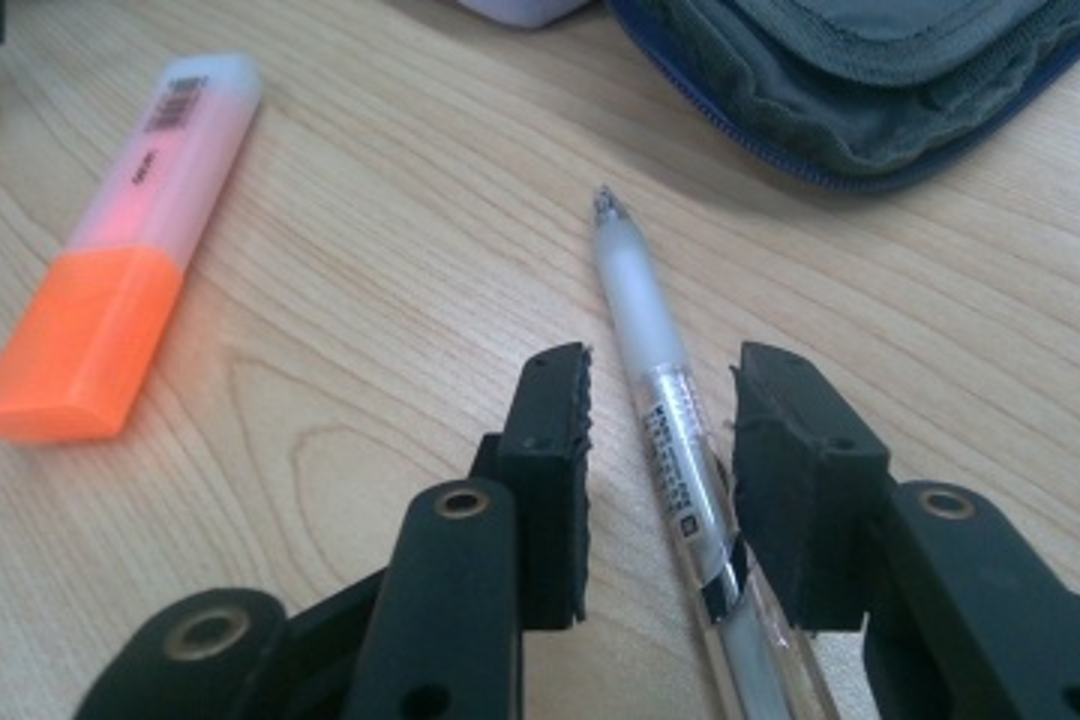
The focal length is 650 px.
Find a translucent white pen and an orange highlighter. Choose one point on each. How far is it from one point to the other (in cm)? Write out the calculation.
Translucent white pen: at (664, 397), depth ≈ 11.4 cm
Orange highlighter: at (121, 250), depth ≈ 13.6 cm
Gap across the image ≈ 11.6 cm
Depth gap = 13.6 - 11.4 = 2.2 cm
Total distance = √(gap across the image² + depth gap²) = √(11.6² + 2.2²) = 11.8 cm
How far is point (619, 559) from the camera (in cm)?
10.8
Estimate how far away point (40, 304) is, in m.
0.130
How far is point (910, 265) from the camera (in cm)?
13.8
